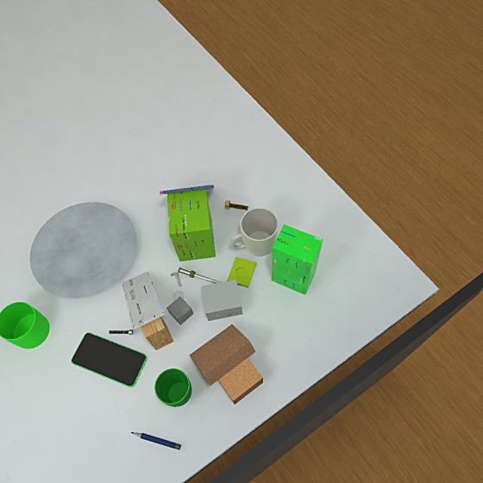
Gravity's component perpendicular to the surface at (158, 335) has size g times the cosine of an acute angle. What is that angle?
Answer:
approx. 89 degrees
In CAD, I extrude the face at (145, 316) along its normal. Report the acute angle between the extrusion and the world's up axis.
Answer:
approx. 36 degrees
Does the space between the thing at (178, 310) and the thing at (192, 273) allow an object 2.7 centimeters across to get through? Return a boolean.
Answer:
true
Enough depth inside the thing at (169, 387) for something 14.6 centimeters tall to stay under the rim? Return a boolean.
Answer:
false
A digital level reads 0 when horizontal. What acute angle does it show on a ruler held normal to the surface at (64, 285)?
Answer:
approx. 78 degrees
